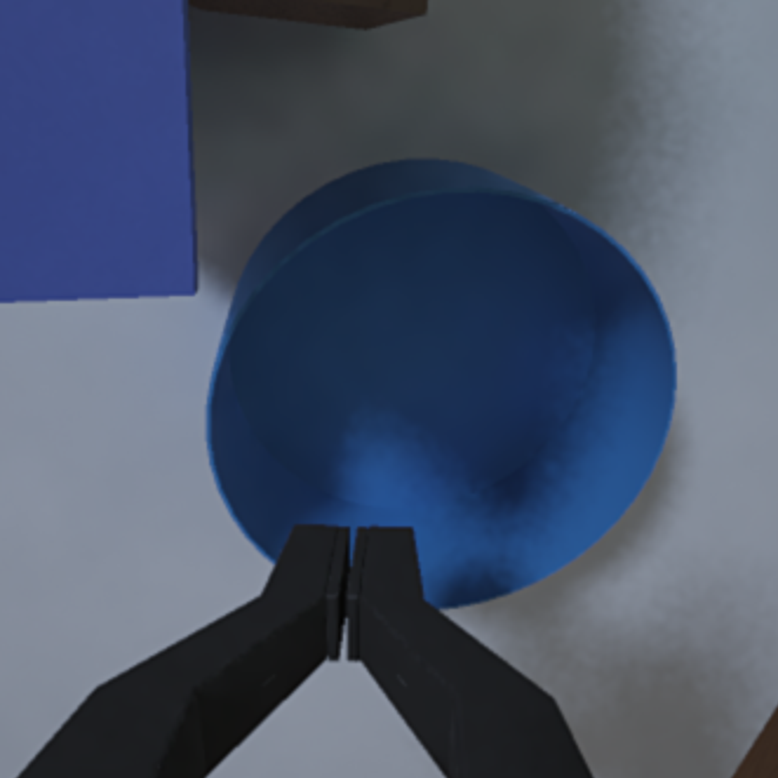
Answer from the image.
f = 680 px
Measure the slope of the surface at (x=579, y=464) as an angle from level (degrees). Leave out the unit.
89
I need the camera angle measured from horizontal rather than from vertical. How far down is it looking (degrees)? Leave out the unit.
63
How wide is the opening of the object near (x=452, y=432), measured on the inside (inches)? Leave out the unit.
5
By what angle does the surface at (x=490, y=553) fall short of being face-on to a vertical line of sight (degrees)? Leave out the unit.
89
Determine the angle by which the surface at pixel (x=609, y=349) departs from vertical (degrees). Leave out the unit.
1
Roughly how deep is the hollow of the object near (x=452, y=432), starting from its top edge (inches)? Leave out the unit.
2
